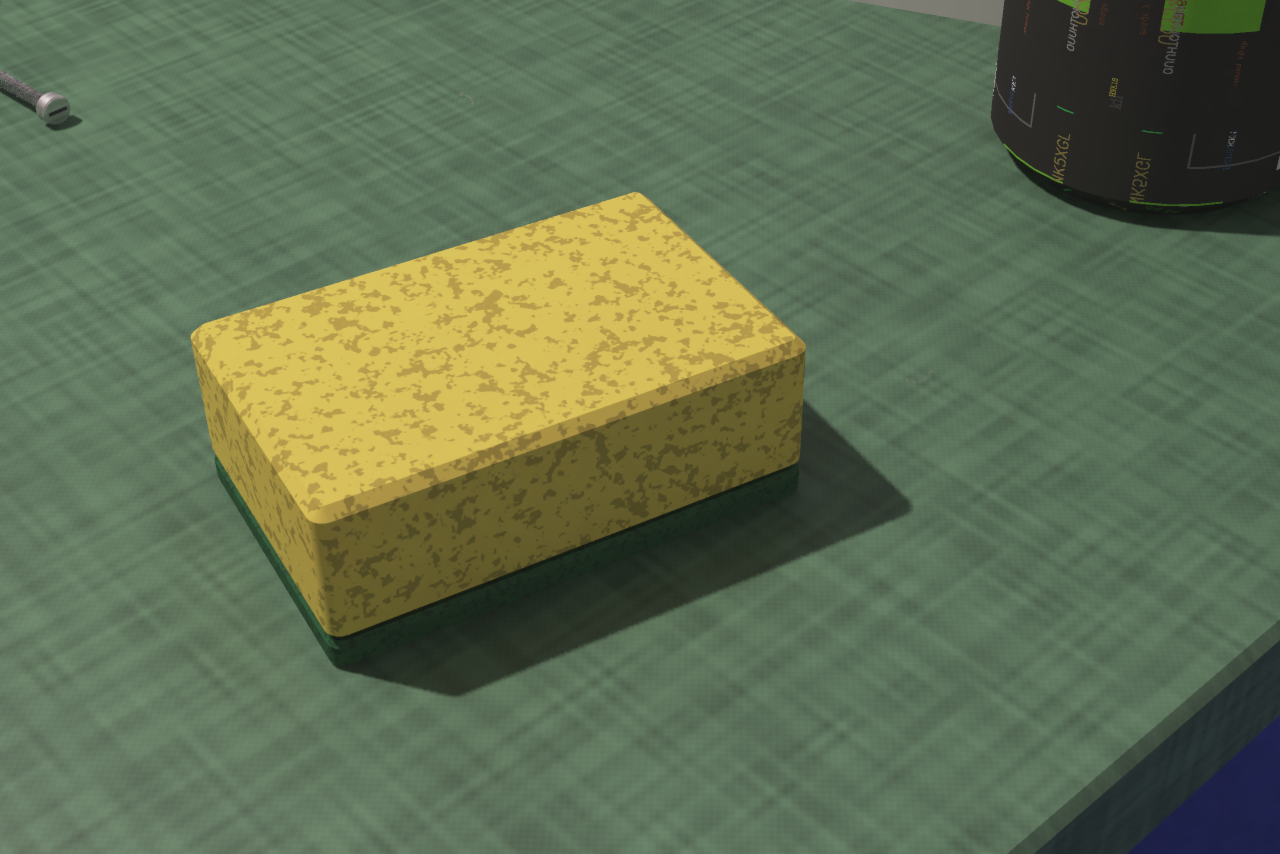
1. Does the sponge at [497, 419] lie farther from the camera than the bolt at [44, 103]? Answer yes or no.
no
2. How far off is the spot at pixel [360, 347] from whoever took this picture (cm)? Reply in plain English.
Maybe 33 centimeters.
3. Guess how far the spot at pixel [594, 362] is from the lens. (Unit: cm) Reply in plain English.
It's roughly 33 centimeters from the lens.
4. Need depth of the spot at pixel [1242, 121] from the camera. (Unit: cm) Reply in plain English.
It's roughly 41 centimeters from the lens.
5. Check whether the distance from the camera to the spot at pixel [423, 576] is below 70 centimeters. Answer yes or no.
yes
